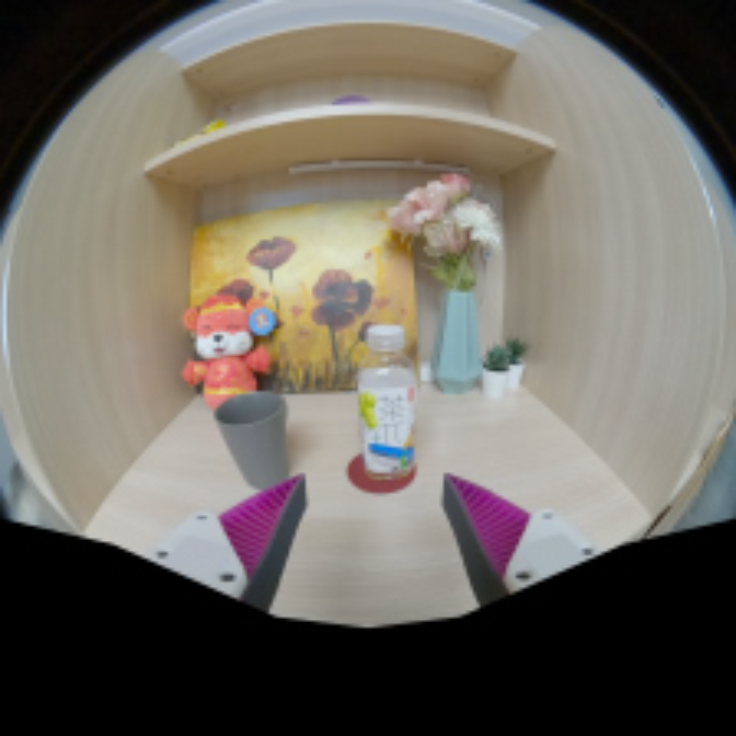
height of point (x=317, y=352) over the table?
8.8 cm
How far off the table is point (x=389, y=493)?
0.0 cm
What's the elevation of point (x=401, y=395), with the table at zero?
11.9 cm
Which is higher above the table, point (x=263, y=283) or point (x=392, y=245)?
point (x=392, y=245)
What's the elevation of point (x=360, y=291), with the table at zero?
20.2 cm
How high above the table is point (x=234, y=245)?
32.8 cm
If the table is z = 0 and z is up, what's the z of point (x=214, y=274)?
27.0 cm
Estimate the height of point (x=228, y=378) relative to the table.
7.7 cm
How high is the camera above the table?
24.6 cm
